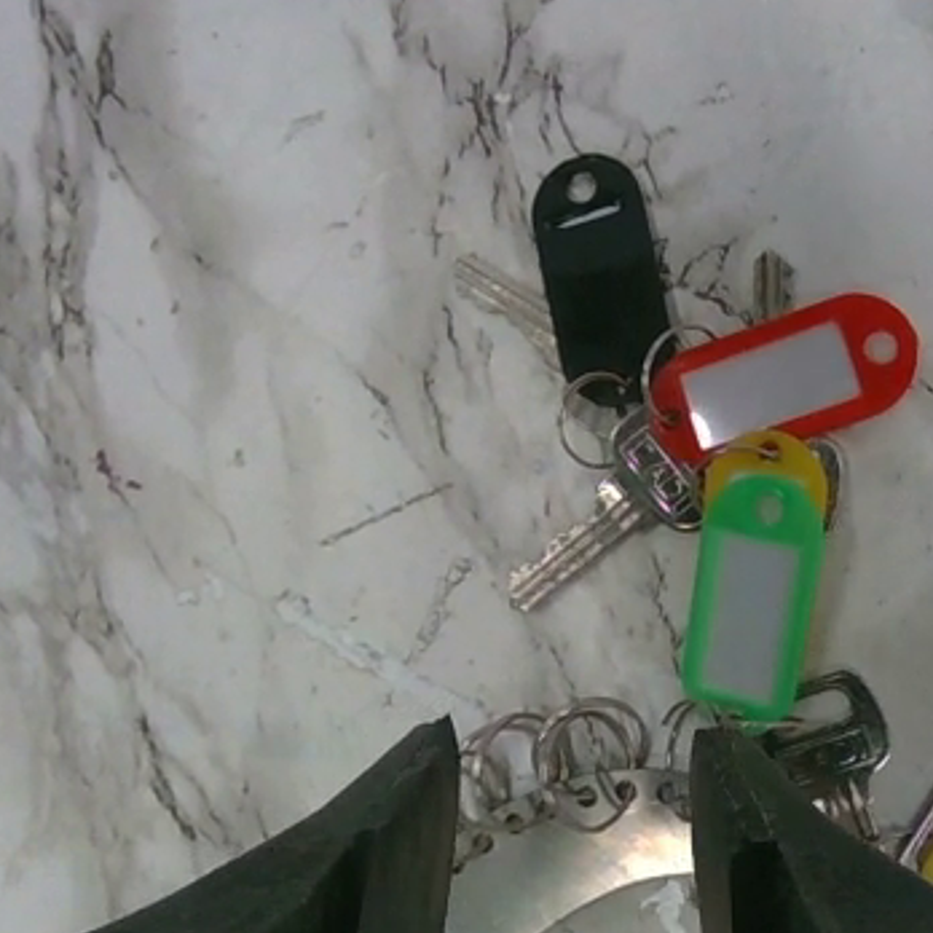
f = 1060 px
The breadth of the red-tagged key is about 2.2 cm.
The black tag seen at column 601, row 272 measures 2.2 cm across.
Taking depth into account, the green plastic key tag seen at column 762, row 534 and the yellow tag seen at column 773, row 454 are 1.5 cm apart.
Tip to tip, the red-tagged key measures about 4.9 cm.
